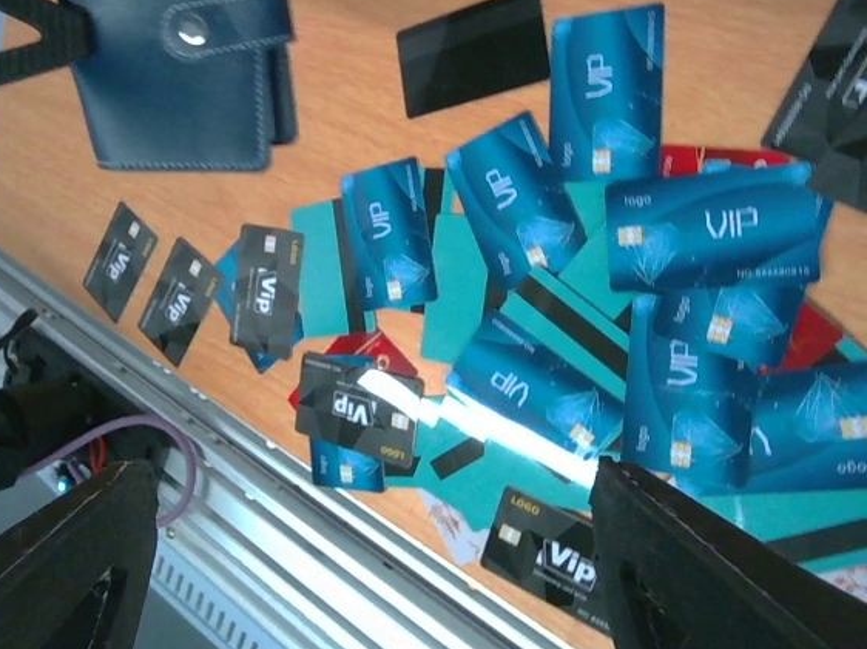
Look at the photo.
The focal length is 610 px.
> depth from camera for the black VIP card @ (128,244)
18.8 inches
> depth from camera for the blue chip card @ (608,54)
11.9 inches
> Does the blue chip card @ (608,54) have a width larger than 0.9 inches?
yes
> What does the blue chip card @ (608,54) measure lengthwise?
3.3 inches
